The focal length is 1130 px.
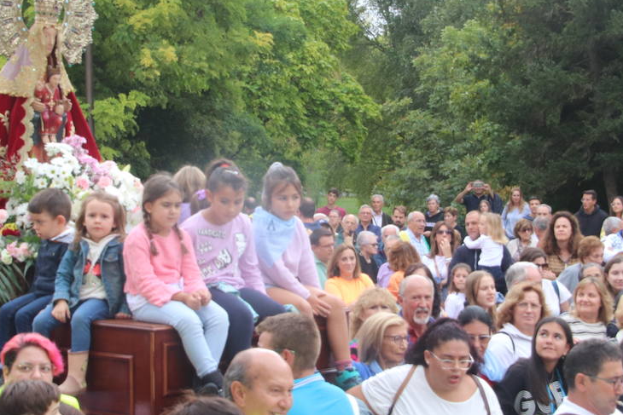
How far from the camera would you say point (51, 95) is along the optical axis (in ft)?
28.3

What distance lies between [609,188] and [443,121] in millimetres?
9356

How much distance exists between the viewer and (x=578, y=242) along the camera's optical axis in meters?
12.0

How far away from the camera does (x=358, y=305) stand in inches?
310

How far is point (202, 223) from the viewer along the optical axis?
7.42m

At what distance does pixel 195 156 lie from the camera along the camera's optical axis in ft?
81.2

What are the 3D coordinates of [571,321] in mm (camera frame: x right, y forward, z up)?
(1887, 8481, -833)

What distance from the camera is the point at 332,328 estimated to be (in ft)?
25.1

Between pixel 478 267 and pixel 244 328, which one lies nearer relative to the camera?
pixel 244 328

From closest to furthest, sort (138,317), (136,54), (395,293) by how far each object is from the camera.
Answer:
(138,317)
(395,293)
(136,54)

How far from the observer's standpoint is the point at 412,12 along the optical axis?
4205 cm

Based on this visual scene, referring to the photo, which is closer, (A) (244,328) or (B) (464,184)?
(A) (244,328)

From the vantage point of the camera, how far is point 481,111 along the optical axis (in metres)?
32.1

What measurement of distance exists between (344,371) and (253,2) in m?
15.6

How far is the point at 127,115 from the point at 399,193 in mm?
17443

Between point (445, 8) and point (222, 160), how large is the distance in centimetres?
3116

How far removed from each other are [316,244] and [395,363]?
3.27 m

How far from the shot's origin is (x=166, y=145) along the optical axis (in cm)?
2432

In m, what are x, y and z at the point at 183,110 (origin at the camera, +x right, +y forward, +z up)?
(-2.72, 23.92, 2.08)

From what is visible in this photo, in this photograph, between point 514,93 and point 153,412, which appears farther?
point 514,93

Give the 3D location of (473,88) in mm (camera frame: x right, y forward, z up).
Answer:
(4470, 31863, 3327)

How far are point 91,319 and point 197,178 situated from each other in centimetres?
161

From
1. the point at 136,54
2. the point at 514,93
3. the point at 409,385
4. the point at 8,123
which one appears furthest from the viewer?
the point at 514,93
